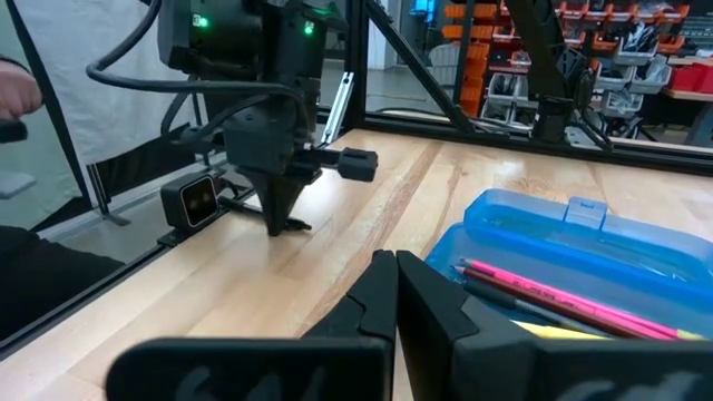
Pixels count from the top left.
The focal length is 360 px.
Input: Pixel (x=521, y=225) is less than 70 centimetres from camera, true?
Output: Yes.
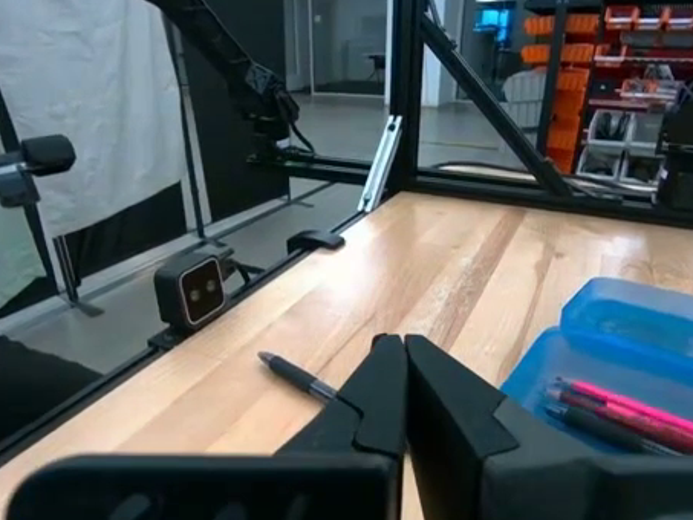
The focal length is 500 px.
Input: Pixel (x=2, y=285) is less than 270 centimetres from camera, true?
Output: Yes.
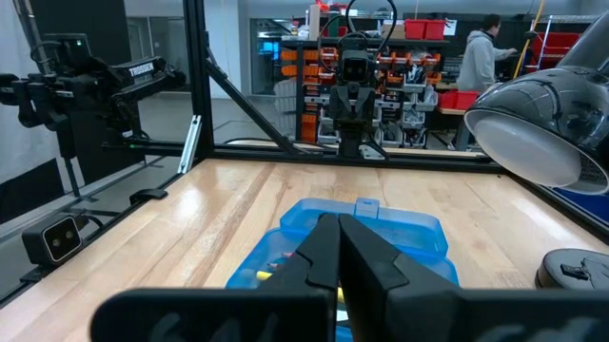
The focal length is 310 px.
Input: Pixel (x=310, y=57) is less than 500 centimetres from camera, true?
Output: Yes.
